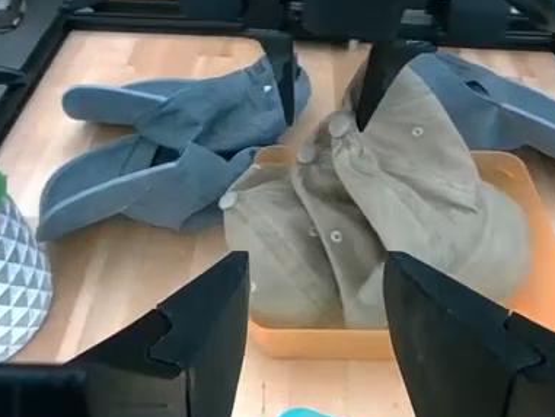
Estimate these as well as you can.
**Where along the depth axis is the point at (x=222, y=35), counting from the camera? Reply in plain English.**
Roughly 27.1 in from the viewpoint.

**Where along the depth axis is the point at (x=53, y=177), counting from the camera? Reply in plain English.**
Roughly 18.9 in from the viewpoint.

**Where along the depth axis is the point at (x=86, y=182), counting from the camera? Reply in plain English.**
Roughly 19.1 in from the viewpoint.

**Where along the depth axis is the point at (x=392, y=392), counting from the camera? Reply in plain English.**
Roughly 14.6 in from the viewpoint.

**Where along the depth axis is the point at (x=238, y=212), counting from the camera? Reply in plain English.**
Roughly 13.5 in from the viewpoint.

**Where along the depth axis is the point at (x=306, y=376), counting from the camera? Reply in plain English.**
Roughly 14.8 in from the viewpoint.

